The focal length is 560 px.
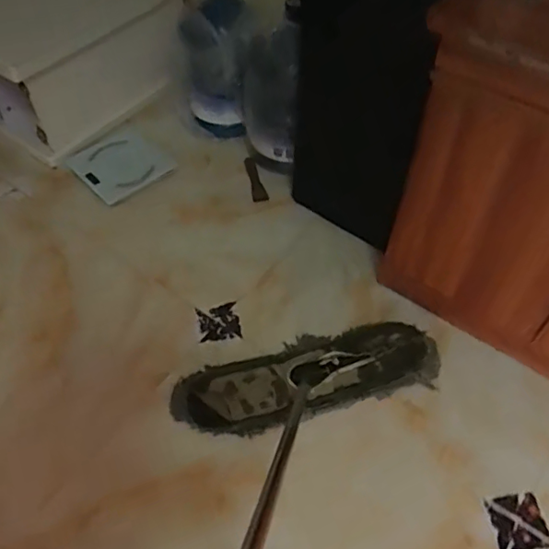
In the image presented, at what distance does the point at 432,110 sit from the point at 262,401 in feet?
2.290

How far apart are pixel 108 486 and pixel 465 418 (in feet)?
2.647

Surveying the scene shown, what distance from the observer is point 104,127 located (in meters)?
1.795

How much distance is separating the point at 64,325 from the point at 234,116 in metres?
0.793

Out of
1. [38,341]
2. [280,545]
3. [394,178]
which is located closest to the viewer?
[280,545]

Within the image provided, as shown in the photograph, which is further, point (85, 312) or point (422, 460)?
point (85, 312)

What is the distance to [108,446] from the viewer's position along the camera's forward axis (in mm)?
1271

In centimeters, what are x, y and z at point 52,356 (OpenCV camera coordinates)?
(-55.3, 20.5, 138.9)

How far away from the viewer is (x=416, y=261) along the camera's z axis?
4.336 ft

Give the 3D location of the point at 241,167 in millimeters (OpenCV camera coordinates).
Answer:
(-100, -330, 1718)

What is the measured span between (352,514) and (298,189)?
2.940 ft

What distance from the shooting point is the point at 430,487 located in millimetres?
1164

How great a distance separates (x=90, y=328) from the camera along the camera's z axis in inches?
55.15

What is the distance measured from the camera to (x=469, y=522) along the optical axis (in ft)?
3.644

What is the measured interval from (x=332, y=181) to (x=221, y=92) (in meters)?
0.428

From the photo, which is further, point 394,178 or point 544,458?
point 394,178

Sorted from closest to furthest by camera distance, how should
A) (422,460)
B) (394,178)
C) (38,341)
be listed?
(422,460), (38,341), (394,178)

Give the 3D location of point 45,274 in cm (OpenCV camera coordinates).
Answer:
(-61.0, 0.1, 148.9)

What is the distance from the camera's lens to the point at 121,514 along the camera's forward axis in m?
1.181

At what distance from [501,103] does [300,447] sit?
782mm

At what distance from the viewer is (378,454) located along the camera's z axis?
1.210 meters

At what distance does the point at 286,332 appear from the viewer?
54.10 inches

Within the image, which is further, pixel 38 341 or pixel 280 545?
pixel 38 341
